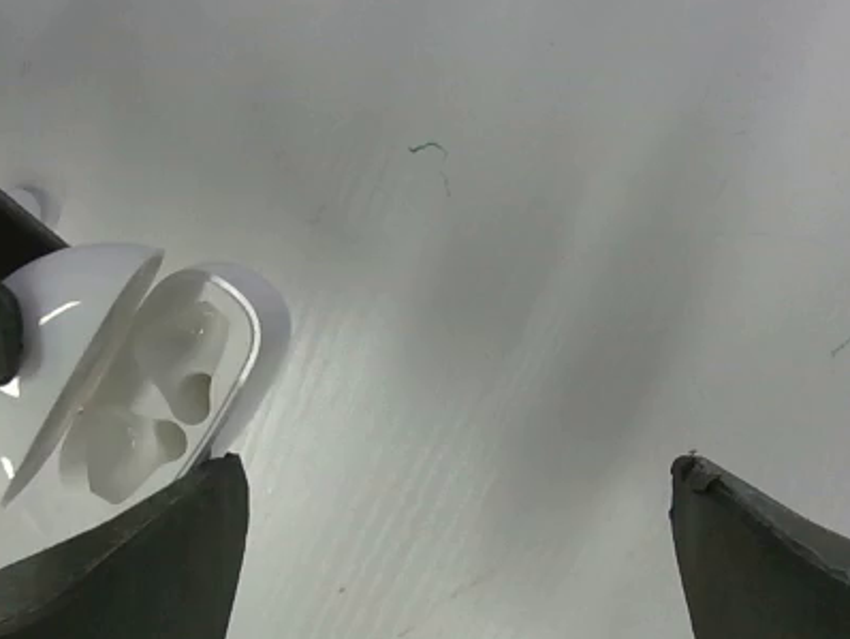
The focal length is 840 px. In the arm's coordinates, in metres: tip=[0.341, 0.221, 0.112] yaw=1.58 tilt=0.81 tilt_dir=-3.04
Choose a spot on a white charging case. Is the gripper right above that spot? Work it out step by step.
White charging case: pixel (142, 377)
Going straight down, the gripper lands at: (489, 408)
Error right in the picture ≈ -0.044 m
Error up in the picture ≈ 0.019 m
Picture right, in the arm's axes = (cos(yaw), sin(yaw)) = (cos(1.58), sin(1.58)) = (-0.009, 1.000)
Picture up, in the arm's axes = (-sin(yaw), cos(yaw)) = (-1.000, -0.009)
Move = error right × picture right + error up × picture up = -0.044 × (-0.009, 1.000) + 0.019 × (-1.000, -0.009) = (-0.019, -0.044) m
Goal = tip + move = (0.341, 0.221) + (-0.019, -0.044) = (0.322, 0.177) m
Length of the move = √((-0.019)² + (-0.044)²) = 0.048 m
Lined up (within 0.02 m)? 0.048 ≥ 0.02, so no
